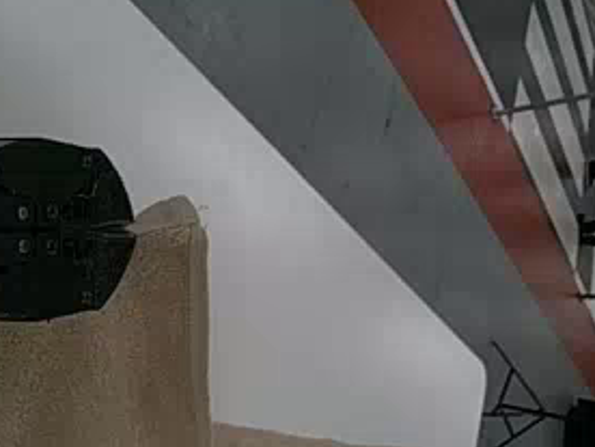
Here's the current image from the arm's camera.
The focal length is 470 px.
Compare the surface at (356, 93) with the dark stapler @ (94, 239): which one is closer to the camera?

Can't see any dark stapler.

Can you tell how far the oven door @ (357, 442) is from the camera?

No oven door visible.

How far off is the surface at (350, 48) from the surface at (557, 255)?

3.44 m.

